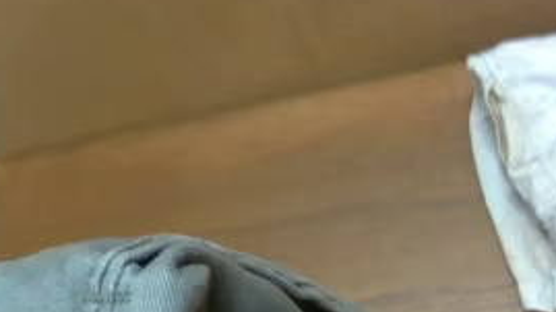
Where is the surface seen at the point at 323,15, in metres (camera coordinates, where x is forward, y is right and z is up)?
(0.739, 0.041, 0.144)

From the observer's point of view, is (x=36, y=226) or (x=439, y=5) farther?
(x=36, y=226)

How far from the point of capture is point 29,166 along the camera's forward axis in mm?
882

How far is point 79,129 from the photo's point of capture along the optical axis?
0.87 metres

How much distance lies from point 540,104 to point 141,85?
16.58 inches

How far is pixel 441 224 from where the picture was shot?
2.207 feet

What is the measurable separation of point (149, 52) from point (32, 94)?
6.63 inches

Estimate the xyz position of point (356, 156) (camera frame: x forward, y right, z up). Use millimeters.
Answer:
(745, 78, -2)

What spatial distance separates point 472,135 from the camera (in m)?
0.71

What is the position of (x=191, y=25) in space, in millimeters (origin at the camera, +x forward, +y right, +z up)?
(737, -96, 140)

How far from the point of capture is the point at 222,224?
739mm

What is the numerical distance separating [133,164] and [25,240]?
0.554ft

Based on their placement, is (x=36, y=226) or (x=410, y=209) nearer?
(x=410, y=209)

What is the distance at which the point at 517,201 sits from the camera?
2.132 feet

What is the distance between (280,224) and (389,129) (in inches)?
6.03

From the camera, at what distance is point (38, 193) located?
84.7 centimetres

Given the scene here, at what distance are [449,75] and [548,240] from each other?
0.23 metres

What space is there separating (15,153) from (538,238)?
0.65 m

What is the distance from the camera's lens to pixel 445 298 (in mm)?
628

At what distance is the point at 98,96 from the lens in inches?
32.15
